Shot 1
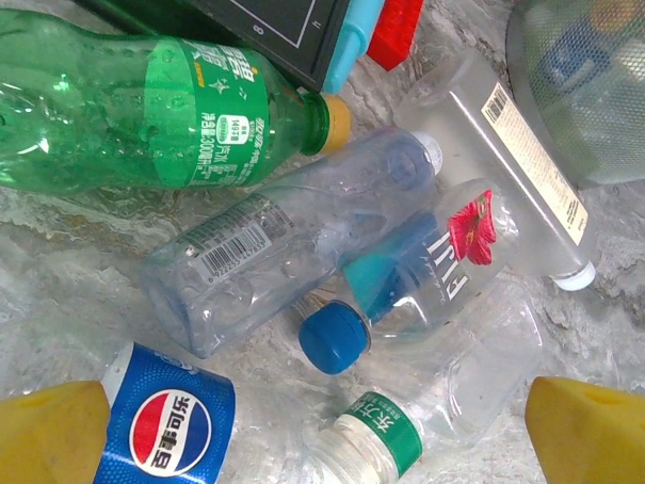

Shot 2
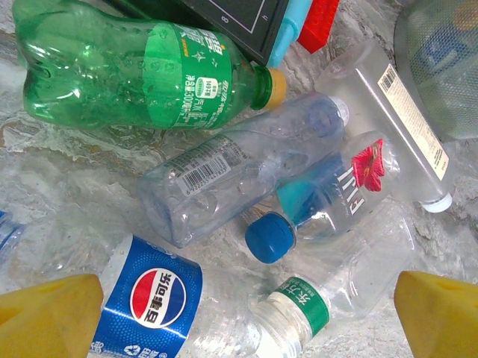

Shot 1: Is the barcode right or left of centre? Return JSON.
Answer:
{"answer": "left"}
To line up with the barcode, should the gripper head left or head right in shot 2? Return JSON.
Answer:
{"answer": "right"}
